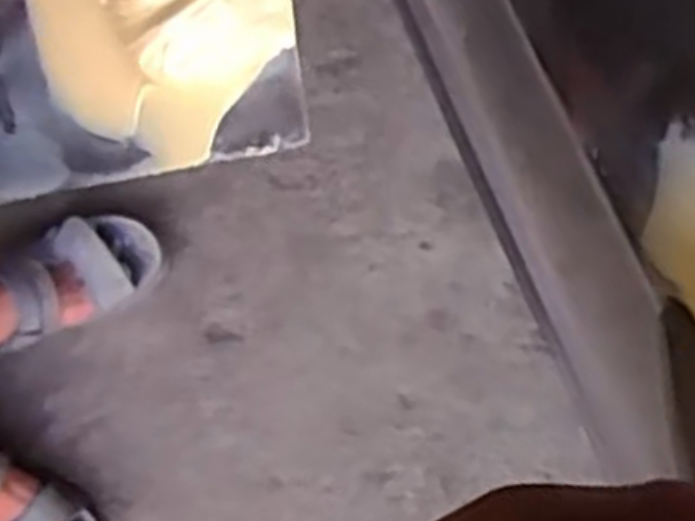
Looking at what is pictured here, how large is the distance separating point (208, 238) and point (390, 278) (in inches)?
7.65

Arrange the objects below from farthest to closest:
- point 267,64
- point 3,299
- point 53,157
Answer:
point 3,299
point 53,157
point 267,64

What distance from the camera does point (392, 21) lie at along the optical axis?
1242mm

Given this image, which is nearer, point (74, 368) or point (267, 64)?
point (267, 64)

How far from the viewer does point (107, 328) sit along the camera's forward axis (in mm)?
1182

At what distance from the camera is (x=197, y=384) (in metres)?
1.16

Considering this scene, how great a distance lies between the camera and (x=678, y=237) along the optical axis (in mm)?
314

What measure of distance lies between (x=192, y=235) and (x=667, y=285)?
35.59 inches

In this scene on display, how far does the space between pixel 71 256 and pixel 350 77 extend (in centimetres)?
34.9

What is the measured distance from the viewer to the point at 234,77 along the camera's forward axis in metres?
0.29

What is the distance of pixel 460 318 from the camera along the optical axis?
3.850ft

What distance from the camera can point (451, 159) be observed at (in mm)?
1203

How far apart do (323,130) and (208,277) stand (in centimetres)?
19.7

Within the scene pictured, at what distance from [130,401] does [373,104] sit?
400 mm

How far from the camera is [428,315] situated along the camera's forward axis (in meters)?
1.18

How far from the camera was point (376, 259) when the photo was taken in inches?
46.76

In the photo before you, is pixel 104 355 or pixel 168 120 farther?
pixel 104 355

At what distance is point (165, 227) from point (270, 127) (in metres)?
0.91

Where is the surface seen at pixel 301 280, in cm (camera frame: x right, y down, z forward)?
(-4.8, 2.1, 118.4)

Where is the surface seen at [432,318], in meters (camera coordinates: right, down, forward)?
(0.088, 0.060, 1.177)

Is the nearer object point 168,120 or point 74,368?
point 168,120

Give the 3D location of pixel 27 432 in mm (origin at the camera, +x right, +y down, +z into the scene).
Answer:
(-319, 172, 1165)

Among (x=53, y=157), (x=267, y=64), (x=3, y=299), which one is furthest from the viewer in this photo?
(x=3, y=299)
